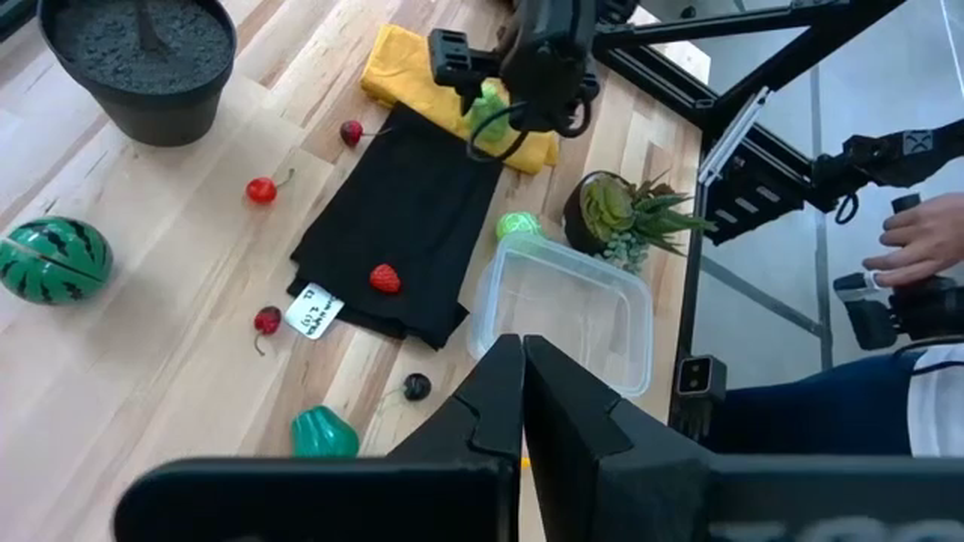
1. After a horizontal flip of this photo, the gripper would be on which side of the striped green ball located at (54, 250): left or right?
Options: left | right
left
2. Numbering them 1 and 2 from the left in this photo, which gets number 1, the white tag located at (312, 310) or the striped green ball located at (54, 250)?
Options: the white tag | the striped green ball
the striped green ball
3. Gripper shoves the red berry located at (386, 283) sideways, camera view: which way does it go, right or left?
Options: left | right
left
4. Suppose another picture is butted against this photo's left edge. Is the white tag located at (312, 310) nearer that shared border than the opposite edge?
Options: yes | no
yes
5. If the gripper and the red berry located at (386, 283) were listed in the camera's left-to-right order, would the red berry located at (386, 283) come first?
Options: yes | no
yes
